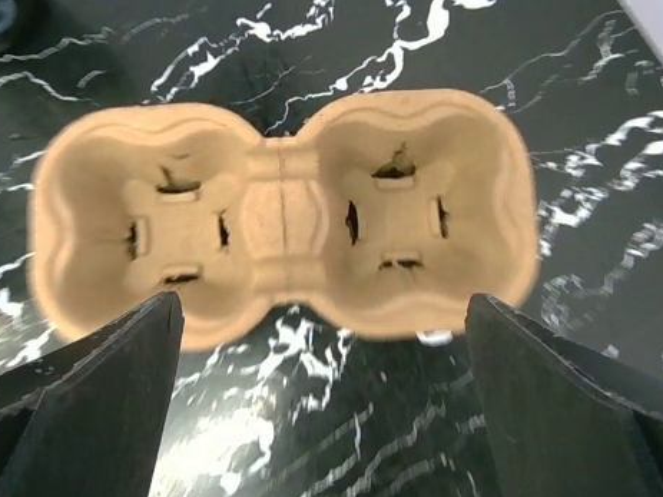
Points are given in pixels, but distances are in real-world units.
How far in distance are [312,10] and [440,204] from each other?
141 millimetres

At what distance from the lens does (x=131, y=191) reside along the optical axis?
0.900ft

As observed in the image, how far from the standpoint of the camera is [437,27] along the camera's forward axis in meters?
0.33

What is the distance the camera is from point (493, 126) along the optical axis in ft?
0.80

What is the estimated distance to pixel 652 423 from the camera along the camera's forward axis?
67mm

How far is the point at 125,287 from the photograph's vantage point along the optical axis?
0.874 ft

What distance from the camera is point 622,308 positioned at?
0.32m

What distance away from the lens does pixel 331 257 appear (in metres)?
0.25

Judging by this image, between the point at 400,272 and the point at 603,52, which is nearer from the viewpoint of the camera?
the point at 400,272

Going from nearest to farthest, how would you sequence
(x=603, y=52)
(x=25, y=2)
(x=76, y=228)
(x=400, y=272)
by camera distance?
(x=76, y=228)
(x=400, y=272)
(x=25, y=2)
(x=603, y=52)

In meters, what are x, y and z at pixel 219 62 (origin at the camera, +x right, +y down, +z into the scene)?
(-0.065, -0.108, 0.321)

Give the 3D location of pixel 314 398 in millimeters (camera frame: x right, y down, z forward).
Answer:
(-9, 81, 305)

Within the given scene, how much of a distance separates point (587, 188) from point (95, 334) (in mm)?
292

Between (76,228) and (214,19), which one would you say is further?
(214,19)

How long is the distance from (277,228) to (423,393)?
13.3 cm

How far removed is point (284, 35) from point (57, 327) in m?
0.20

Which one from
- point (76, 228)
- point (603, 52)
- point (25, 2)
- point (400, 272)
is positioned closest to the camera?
point (76, 228)

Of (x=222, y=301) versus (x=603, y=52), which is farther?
(x=603, y=52)

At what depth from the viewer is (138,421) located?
0.379ft

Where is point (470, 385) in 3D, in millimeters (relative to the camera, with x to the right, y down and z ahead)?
(76, 75, 309)

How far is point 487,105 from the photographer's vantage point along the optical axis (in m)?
0.24

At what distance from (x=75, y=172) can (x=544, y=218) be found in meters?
0.25

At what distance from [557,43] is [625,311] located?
162mm
